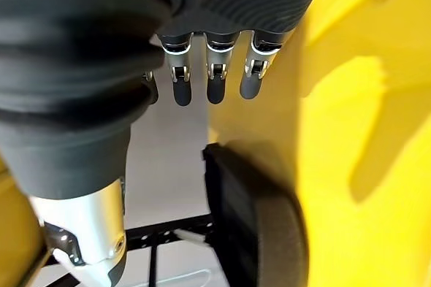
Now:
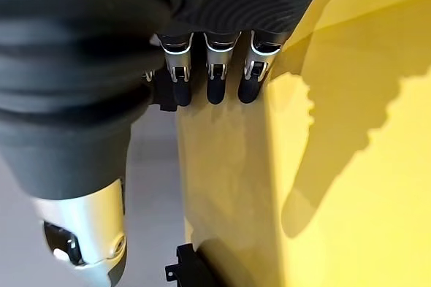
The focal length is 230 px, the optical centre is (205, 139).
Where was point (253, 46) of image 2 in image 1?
on the gripper
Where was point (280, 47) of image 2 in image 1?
on the gripper
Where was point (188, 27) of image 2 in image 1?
on the gripper
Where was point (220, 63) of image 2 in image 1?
on the gripper
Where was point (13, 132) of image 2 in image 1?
on the gripper
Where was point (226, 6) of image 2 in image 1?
on the gripper
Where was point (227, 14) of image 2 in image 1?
on the gripper
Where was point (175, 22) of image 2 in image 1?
on the gripper
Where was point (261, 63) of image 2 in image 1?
on the gripper
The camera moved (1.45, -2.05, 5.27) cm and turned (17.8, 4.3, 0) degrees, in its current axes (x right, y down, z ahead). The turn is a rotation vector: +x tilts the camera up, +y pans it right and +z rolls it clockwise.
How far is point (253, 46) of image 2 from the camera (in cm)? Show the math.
In image 1: it moves with the camera, so can't triangulate
Depth by eye ≈ 10.9 cm
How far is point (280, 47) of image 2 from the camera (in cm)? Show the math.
In image 1: it moves with the camera, so can't triangulate
Depth by eye ≈ 10.4 cm
